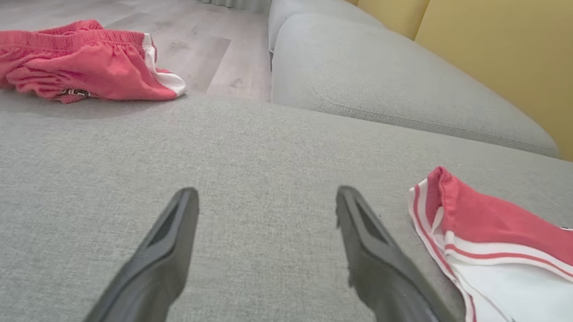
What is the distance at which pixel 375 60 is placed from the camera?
86.7cm

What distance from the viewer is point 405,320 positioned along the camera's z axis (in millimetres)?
65

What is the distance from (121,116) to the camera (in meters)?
0.337

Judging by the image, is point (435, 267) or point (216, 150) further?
point (216, 150)

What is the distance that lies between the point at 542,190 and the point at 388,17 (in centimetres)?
180.3

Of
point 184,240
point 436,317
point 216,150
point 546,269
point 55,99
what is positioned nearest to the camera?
point 436,317

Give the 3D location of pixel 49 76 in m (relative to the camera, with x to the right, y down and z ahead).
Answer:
(-0.230, -0.082, 0.321)

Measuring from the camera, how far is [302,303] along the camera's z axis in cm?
19.7

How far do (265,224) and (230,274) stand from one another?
0.159 feet

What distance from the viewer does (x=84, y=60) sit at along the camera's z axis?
31.6 centimetres

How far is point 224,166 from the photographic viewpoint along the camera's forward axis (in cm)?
29.1

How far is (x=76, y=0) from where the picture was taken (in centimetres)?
243.9

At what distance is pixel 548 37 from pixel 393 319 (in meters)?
1.076

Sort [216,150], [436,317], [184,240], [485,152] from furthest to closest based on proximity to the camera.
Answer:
[485,152] > [216,150] > [184,240] > [436,317]

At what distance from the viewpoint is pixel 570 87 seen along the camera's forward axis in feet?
2.592

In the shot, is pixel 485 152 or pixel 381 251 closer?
pixel 381 251

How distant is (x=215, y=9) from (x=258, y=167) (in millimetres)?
3331

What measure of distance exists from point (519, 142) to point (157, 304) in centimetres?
79.0

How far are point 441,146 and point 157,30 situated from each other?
84.32 inches

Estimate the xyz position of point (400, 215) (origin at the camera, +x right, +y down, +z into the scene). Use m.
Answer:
(0.091, 0.044, 0.281)

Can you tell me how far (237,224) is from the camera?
23.5 centimetres

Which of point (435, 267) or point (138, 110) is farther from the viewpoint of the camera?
point (138, 110)

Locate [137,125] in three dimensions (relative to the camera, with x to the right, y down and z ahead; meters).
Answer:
(-0.142, -0.034, 0.323)
